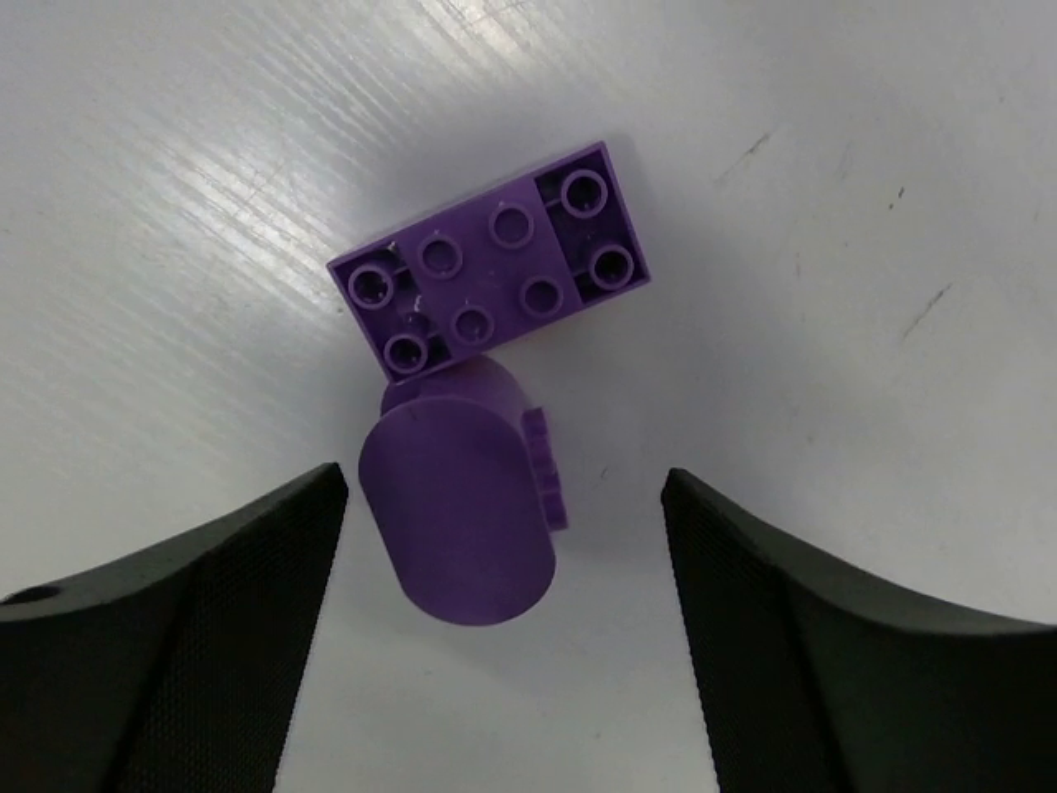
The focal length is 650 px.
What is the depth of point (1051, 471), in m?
0.183
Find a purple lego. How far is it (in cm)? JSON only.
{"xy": [537, 248], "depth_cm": 13.5}
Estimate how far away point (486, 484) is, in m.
0.144
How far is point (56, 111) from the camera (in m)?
0.138
